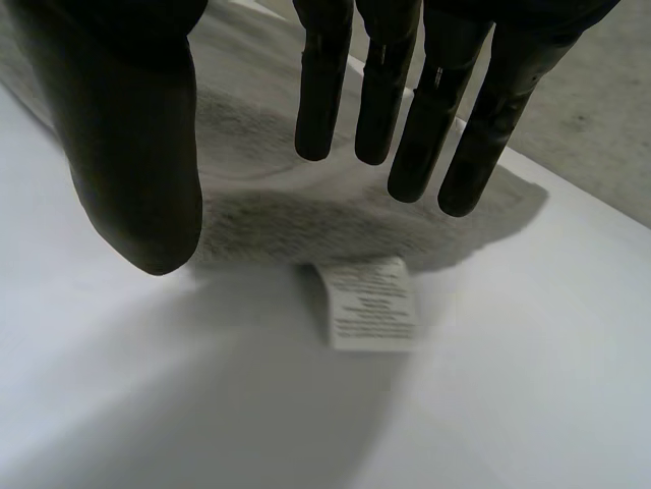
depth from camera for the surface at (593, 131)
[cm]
Its depth is about 54.0cm.
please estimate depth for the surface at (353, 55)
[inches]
27.6in from the camera.
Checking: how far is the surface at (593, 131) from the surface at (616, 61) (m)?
That's roughly 0.087m.
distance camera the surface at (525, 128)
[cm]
About 58.6cm.
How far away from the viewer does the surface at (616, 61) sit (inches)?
Roughly 19.8in.
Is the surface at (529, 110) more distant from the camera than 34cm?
yes
